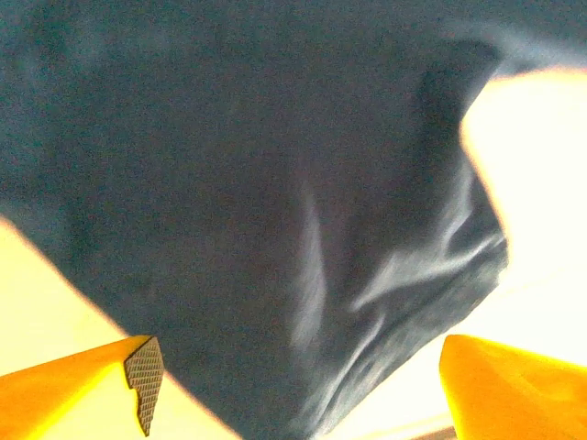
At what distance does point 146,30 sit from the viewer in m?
0.124

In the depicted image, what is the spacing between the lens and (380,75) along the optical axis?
14.9 cm

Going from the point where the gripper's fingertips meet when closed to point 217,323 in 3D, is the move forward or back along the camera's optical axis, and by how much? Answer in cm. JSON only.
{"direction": "forward", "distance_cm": 6.1}

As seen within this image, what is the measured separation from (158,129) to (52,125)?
3.4cm

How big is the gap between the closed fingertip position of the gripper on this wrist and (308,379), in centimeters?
9.0

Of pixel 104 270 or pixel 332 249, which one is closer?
pixel 104 270

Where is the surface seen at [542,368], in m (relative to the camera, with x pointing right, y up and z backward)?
(0.049, -0.030, -0.071)

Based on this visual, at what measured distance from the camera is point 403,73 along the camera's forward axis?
15.1cm

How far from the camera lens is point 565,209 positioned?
0.191 metres

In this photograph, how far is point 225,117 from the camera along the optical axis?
5.39 inches

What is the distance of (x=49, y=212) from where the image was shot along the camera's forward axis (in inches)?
5.06

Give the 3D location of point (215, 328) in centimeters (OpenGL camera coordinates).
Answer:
(-3.4, -4.7, -15.5)

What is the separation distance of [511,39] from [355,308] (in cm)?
14.1

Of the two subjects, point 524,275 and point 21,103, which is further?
point 524,275

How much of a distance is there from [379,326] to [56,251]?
0.143 meters

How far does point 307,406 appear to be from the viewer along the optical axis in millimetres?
177

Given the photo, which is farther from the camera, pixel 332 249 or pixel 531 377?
pixel 332 249

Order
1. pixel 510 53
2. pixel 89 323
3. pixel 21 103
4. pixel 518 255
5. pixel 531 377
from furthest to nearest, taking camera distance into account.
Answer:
pixel 518 255, pixel 510 53, pixel 89 323, pixel 21 103, pixel 531 377

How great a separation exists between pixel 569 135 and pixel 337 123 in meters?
0.126

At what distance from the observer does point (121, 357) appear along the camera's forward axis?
0.078 m

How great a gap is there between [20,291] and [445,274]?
0.183m

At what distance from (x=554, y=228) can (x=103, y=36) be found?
8.93 inches

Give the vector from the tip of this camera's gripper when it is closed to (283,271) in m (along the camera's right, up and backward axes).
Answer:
(-0.006, 0.012, -0.064)

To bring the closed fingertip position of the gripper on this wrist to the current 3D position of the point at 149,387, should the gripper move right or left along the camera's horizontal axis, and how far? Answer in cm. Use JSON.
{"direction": "left", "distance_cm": 3.7}

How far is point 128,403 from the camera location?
0.078m

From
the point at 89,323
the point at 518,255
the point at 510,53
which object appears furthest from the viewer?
the point at 518,255

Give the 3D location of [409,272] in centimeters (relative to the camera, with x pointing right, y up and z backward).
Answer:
(5.6, -2.6, -17.4)
